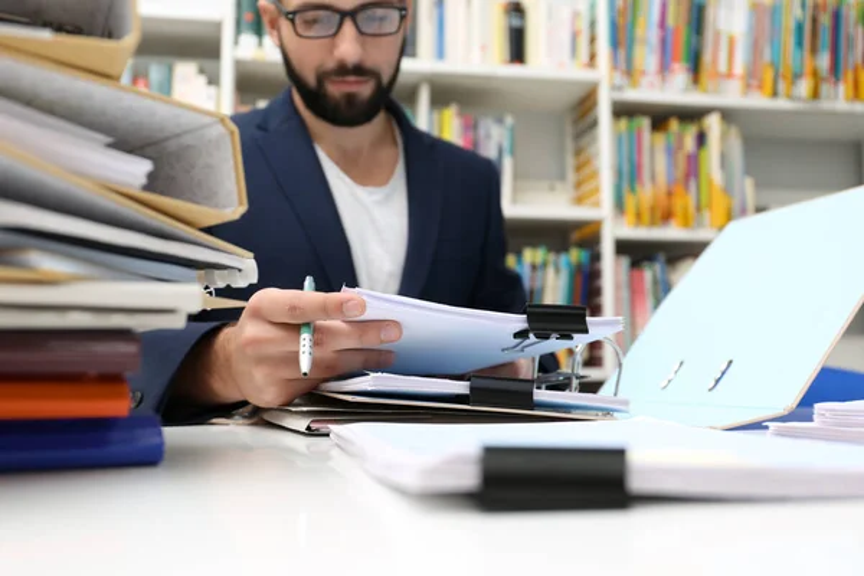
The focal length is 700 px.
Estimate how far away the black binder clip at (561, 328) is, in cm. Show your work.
Edge pixels: (527, 305), (618, 392)
True size ~ 10.9 cm
Size in pixels = sqrt((618 - 527)**2 + (392 - 305)**2) = 126 px
Depth = focal length * true size / size in pixels = 700 * 10.9 / 126 = 60.6 cm
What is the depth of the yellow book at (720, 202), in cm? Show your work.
Edge pixels: (720, 184), (720, 228)
True size ~ 14.0 cm
Size in pixels = 228 - 184 = 44 px
Depth = focal length * true size / size in pixels = 700 * 14.0 / 44 = 222.7 cm
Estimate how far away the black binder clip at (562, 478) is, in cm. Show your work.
Edge pixels: (481, 478), (625, 478)
True size ~ 6.4 cm
Size in pixels = 625 - 481 = 144 px
Depth = focal length * true size / size in pixels = 700 * 6.4 / 144 = 31.1 cm
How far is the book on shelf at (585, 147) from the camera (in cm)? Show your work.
Edge pixels: (591, 89), (590, 206)
True size ~ 39.0 cm
Size in pixels = sqrt((591 - 590)**2 + (206 - 89)**2) = 117 px
Depth = focal length * true size / size in pixels = 700 * 39.0 / 117 = 233.3 cm
